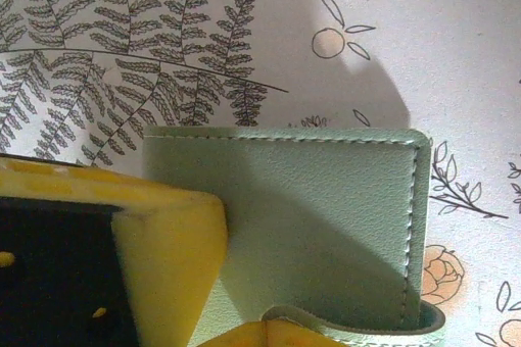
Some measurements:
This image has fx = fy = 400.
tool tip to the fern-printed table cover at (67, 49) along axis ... 6.8 centimetres
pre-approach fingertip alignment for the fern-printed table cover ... 6.4 centimetres to the left / 5.9 centimetres up
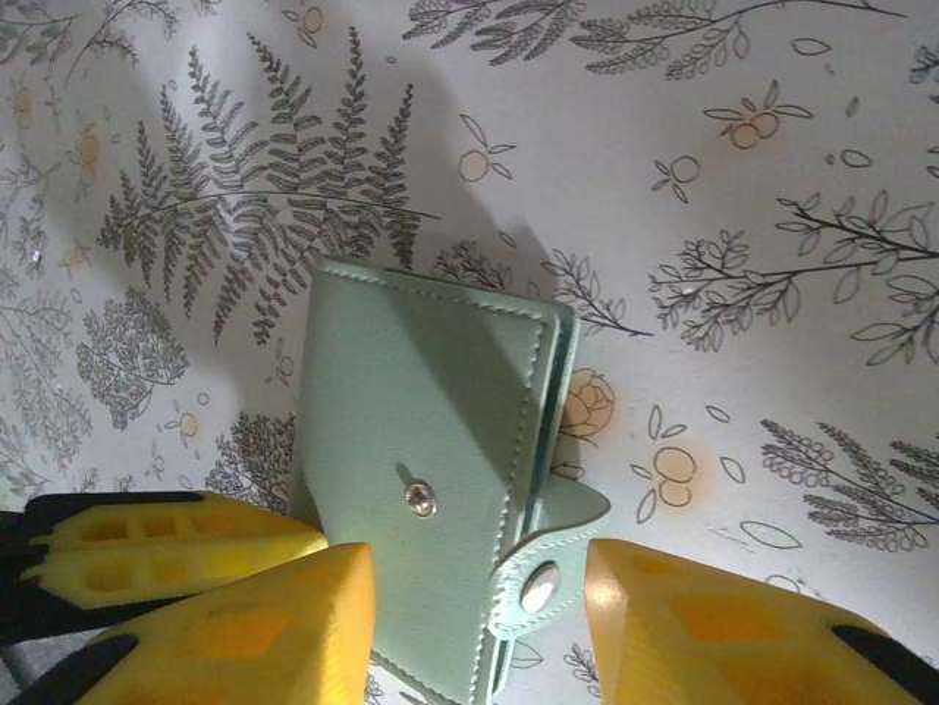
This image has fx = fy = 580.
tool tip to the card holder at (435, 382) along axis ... 4.8 centimetres
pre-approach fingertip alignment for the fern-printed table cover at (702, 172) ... 4.7 centimetres to the right / 5.5 centimetres up
